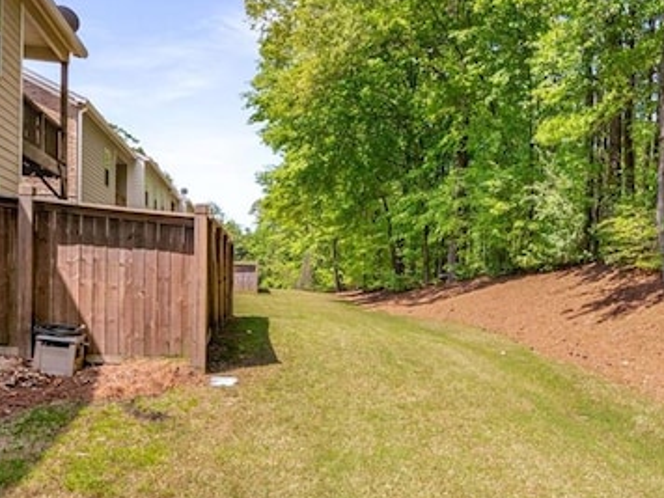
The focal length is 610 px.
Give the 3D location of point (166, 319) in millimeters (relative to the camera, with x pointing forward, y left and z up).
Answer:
(6338, 1594, -704)

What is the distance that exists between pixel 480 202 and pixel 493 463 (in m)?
12.7

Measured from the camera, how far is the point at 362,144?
845 inches

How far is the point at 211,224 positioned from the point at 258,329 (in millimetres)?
2476

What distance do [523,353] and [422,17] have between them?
41.9 ft

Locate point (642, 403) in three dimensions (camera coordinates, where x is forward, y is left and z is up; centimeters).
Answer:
(708, -382, -191)

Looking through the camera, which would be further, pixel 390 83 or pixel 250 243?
pixel 250 243

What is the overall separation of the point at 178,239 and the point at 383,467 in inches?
122

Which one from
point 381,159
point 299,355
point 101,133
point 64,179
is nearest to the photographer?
point 299,355

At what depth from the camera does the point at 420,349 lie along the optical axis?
8.93 metres

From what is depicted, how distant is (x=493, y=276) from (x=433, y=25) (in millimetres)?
8061

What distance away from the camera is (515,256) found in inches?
674

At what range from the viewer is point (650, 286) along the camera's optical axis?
38.6ft

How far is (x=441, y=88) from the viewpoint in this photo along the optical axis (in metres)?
18.5

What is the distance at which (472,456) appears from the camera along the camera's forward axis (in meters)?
4.94

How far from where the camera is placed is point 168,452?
4.51 meters

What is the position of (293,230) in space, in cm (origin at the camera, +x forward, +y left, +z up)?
(3304, 189, 97)

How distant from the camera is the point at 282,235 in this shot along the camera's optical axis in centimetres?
3912

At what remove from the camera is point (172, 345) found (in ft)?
20.8

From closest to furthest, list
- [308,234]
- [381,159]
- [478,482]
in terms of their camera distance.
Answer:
1. [478,482]
2. [381,159]
3. [308,234]

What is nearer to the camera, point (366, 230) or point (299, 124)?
point (299, 124)

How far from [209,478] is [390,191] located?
18986mm
